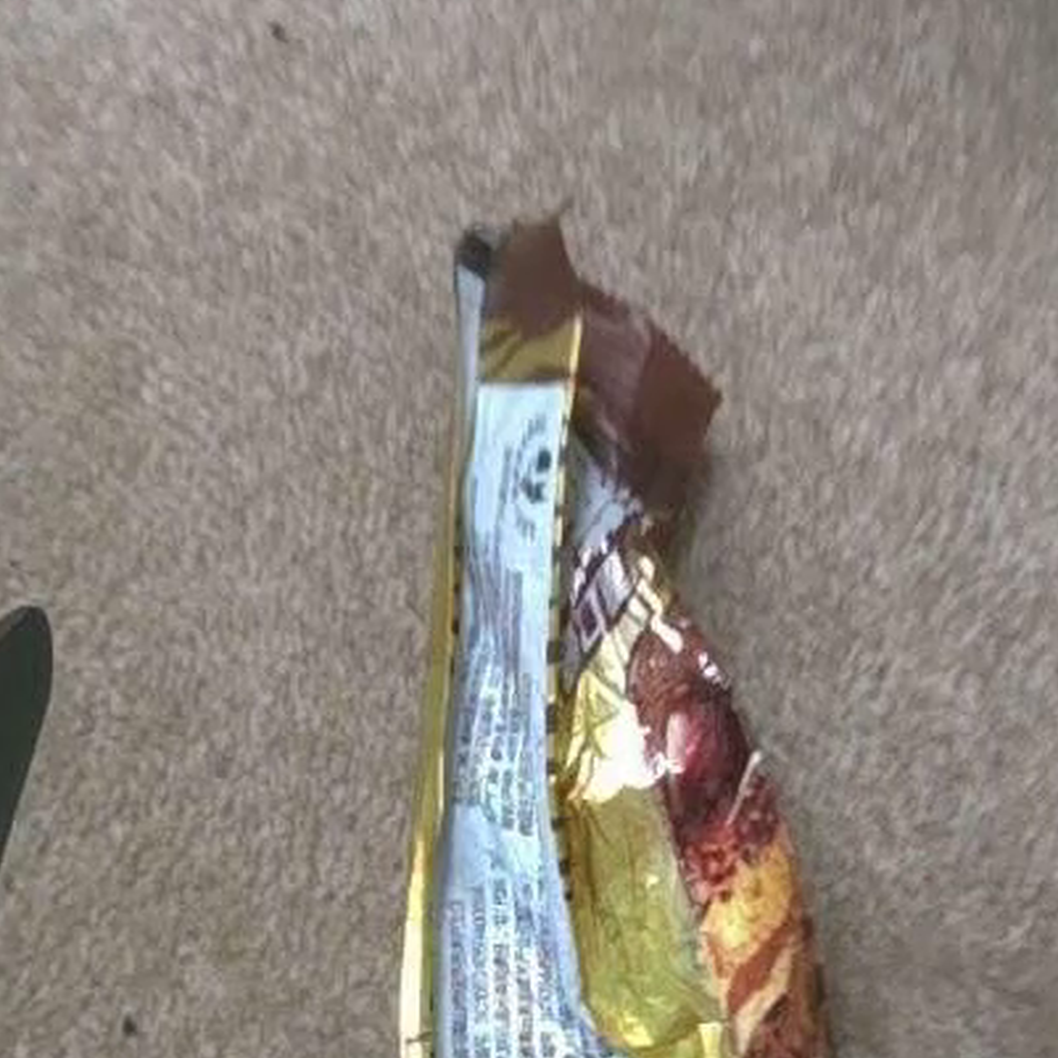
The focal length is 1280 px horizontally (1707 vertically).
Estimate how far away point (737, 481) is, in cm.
22.7
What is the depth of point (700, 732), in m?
0.192
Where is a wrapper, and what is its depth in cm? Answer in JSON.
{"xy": [605, 930], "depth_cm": 19.5}
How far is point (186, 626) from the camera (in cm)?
24.0
